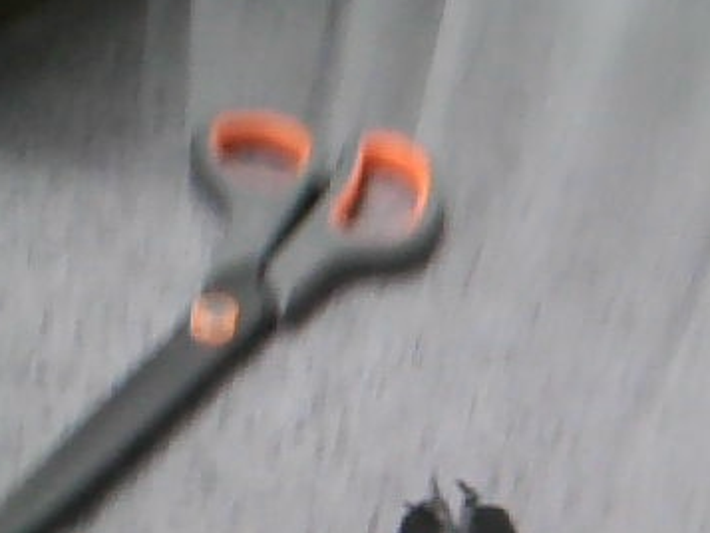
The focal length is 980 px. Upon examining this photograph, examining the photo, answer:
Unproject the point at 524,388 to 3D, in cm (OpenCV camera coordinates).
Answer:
(4.4, 3.2, 25.1)

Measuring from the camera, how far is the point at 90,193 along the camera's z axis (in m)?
0.296

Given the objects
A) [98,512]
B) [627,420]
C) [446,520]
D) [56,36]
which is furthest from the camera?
[56,36]

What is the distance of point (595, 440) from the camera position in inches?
9.41

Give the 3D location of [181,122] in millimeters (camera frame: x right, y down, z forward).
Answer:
(-58, -49, 343)

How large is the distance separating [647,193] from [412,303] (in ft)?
0.484

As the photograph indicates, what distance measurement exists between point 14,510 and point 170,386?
0.146 feet

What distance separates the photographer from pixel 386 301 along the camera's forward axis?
0.274 m

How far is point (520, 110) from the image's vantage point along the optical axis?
0.422m

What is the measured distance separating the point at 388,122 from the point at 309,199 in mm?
84

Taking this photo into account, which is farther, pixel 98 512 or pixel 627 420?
pixel 627 420

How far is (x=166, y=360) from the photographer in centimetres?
22.4

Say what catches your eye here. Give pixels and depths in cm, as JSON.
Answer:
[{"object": "whole scissors", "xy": [261, 287], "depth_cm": 26.1}]

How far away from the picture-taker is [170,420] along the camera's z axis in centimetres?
21.3

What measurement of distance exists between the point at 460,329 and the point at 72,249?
106mm

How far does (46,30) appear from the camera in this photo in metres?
0.377

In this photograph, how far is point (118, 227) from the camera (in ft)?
0.933

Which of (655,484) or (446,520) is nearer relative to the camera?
(446,520)
